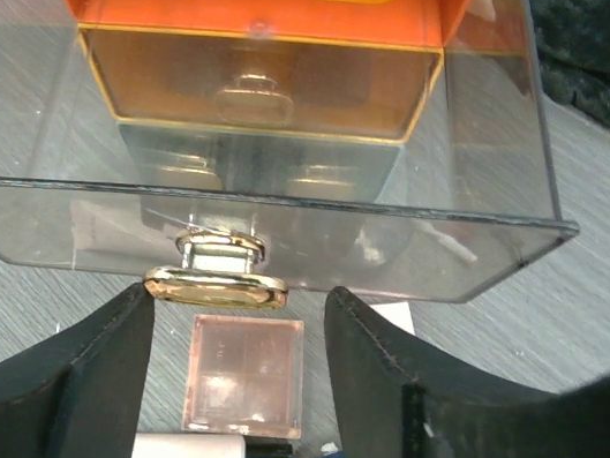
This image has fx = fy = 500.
Question: what is distance of pixel <27, 144> to the camera
I need it in inches.
Answer: 7.0 inches

Question: Let me know the depth of pixel <373, 445>. I need it in inches.
Answer: 3.5 inches

Question: How far does pixel <562, 188> lie from the point of view of this shot? I need it in inches.
Answer: 14.5 inches

Question: Identify whichever of pixel <129, 245> and pixel <290, 382> lies farther from the camera.
Answer: pixel <290, 382>

Question: Please verify whether the lens is less than 3 inches from pixel <535, 239>.
Answer: nope

